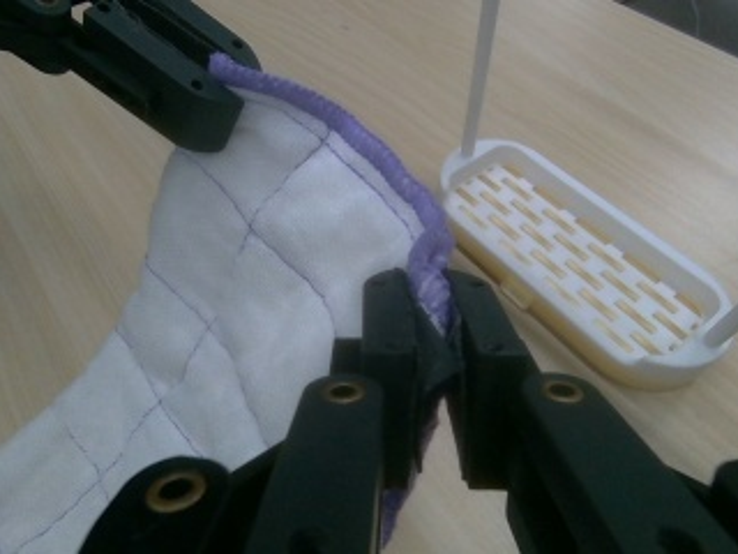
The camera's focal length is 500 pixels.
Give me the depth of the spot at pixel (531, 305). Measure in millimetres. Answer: 253 millimetres
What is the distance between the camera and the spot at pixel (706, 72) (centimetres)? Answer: 36.9 centimetres
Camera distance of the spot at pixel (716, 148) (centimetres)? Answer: 32.2 centimetres
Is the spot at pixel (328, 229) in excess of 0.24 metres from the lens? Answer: no
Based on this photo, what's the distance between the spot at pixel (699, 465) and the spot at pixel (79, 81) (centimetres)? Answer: 46.1 centimetres
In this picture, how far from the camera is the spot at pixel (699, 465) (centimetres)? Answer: 21.2 centimetres
